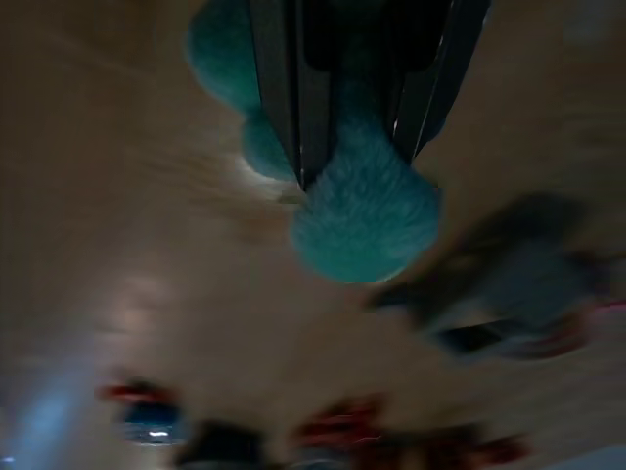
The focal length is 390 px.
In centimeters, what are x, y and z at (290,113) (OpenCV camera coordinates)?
(-0.4, -2.4, 7.4)

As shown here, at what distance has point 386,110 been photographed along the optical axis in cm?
7.7

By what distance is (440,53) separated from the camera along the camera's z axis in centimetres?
6.4

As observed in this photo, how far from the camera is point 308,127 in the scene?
7.5 cm

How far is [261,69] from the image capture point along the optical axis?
7.1 centimetres

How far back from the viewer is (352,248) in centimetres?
8.8

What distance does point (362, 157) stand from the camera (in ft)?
0.260

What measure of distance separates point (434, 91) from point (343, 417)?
41.3cm

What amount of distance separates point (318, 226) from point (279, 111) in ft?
0.088

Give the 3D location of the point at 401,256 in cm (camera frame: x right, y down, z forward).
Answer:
(2.0, 0.4, 8.9)

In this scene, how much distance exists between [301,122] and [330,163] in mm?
12

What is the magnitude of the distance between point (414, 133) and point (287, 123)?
1.02 inches

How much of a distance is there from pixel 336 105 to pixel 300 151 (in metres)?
0.012

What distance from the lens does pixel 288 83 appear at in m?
0.068

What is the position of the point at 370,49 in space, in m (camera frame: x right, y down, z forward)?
(0.011, -0.037, 0.076)

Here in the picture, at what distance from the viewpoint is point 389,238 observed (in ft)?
0.279

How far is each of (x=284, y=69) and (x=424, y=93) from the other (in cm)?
2.6

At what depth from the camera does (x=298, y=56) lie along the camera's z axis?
0.065 meters
